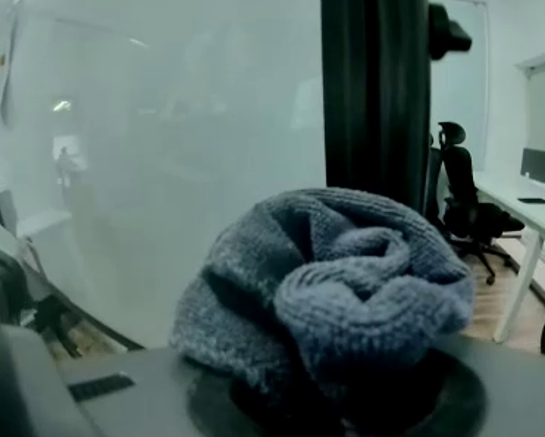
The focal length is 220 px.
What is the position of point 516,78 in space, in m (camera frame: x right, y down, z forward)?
(1.981, -1.229, 0.927)

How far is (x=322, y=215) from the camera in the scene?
0.07 metres

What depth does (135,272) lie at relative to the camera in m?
0.34

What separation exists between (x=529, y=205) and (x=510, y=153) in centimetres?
117.5

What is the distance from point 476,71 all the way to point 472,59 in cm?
11.1

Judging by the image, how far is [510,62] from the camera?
0.90 meters

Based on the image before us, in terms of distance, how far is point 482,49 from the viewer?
3.277 ft

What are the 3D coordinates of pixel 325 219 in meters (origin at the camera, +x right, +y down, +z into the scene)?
(0.017, 0.001, 0.069)

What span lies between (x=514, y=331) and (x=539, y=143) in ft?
5.13

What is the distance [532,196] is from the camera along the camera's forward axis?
68.7 cm

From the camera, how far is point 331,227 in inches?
2.70

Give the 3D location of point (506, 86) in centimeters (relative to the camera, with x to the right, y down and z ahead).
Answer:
(189.3, -115.6, 100.5)

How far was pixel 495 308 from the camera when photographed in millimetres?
891

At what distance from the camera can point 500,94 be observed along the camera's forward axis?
3.485ft

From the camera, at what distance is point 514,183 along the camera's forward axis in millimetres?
962
